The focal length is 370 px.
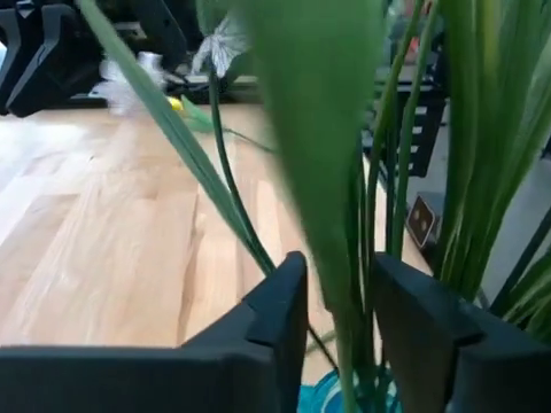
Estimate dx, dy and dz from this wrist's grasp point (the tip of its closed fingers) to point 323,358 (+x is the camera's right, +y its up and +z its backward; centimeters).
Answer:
(1.8, -9.8, -17.6)

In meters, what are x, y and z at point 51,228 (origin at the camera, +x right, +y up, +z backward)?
(-0.245, -0.025, -0.424)

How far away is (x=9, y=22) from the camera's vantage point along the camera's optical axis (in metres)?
0.291

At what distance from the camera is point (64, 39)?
0.278 metres

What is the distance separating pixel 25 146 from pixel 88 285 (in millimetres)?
368

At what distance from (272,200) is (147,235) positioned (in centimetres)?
15.6

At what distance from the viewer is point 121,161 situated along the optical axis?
1.842 ft

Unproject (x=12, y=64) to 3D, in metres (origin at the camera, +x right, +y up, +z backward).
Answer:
(-0.190, 0.102, -0.282)

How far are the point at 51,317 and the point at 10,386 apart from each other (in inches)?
13.25

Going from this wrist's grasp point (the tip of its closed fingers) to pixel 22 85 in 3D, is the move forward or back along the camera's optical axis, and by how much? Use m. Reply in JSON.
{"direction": "forward", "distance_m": 0.162}

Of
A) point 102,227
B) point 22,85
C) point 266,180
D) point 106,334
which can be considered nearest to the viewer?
point 22,85

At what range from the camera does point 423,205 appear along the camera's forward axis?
386mm

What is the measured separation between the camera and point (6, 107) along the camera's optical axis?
10.58 inches

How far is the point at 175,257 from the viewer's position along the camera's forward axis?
15.09 inches

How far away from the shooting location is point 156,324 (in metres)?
0.315

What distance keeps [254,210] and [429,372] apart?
40.1 centimetres

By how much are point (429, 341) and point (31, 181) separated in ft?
1.869

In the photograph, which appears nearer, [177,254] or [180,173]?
[177,254]

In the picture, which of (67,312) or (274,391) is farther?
(67,312)

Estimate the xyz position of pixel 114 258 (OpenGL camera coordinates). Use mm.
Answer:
(-160, -52, -382)

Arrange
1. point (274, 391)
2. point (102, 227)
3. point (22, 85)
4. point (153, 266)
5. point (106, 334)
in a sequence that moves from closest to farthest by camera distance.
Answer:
1. point (274, 391)
2. point (22, 85)
3. point (106, 334)
4. point (153, 266)
5. point (102, 227)

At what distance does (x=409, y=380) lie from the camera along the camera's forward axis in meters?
0.076

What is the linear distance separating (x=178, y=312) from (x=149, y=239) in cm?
11.4

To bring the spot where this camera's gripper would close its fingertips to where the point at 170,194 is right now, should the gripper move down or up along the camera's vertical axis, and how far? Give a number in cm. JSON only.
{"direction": "up", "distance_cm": 3.6}

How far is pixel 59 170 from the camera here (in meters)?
0.539

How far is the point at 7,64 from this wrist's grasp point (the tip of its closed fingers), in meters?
0.303
